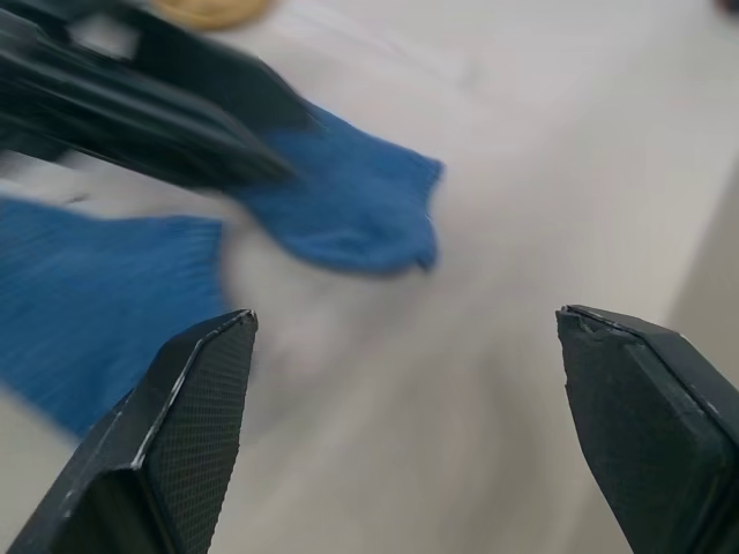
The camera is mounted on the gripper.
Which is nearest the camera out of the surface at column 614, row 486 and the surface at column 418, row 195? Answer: surface at column 614, row 486
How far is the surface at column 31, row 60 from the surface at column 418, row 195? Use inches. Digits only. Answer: 5.9
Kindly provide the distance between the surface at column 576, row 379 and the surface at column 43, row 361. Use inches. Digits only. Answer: 6.5
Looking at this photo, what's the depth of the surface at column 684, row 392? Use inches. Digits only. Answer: 2.5
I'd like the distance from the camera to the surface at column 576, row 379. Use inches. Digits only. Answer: 3.6
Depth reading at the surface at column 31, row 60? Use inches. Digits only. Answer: 4.7
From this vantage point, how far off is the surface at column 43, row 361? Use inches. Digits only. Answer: 6.1
